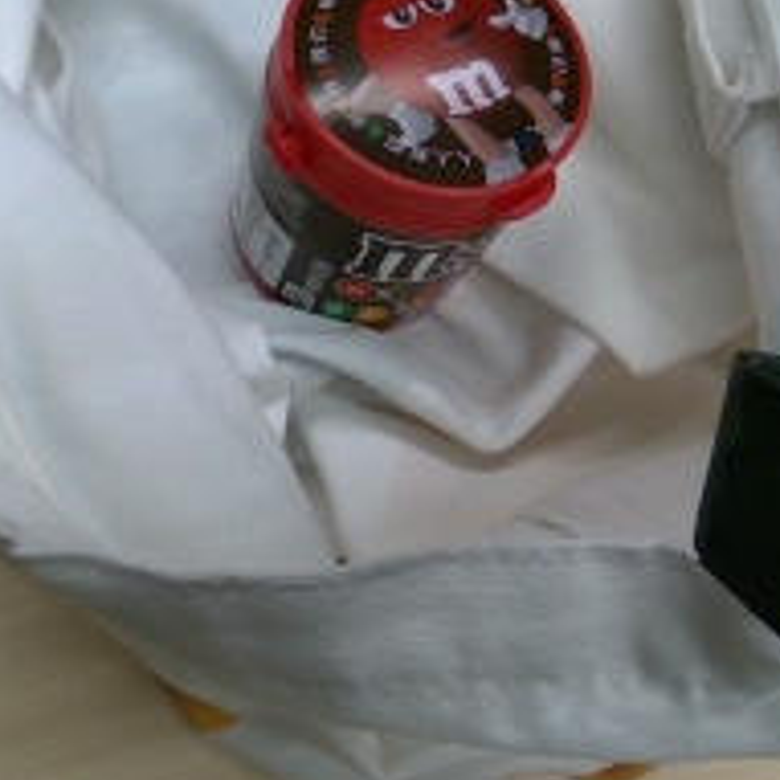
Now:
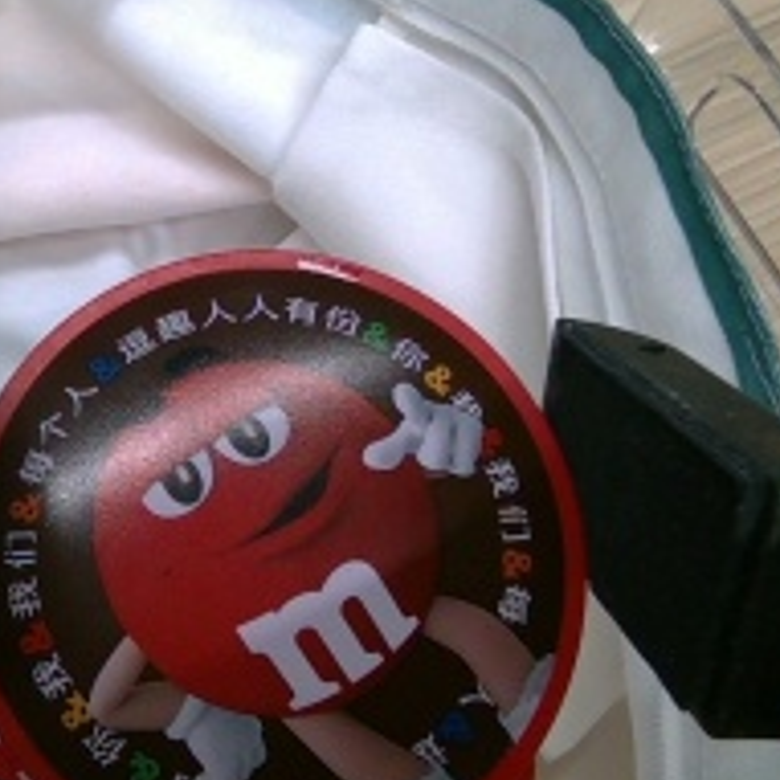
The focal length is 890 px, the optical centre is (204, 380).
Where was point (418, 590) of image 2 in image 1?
moved
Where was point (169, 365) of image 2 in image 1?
moved
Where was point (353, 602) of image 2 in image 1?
moved
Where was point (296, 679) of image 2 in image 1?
moved
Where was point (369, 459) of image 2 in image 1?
moved
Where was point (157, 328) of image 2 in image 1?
moved
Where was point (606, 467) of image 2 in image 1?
on the gripper
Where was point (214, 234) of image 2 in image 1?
out of view
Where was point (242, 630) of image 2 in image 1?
moved
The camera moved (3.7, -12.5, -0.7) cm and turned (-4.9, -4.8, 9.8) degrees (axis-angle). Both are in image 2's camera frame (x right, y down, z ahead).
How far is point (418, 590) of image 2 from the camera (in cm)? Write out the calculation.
Same point in image 1: it moved, so can't triangulate
Estimated depth ≈ 7.4 cm
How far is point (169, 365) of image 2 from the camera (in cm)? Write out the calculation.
Same point in image 1: it moved, so can't triangulate
Estimated depth ≈ 8.1 cm
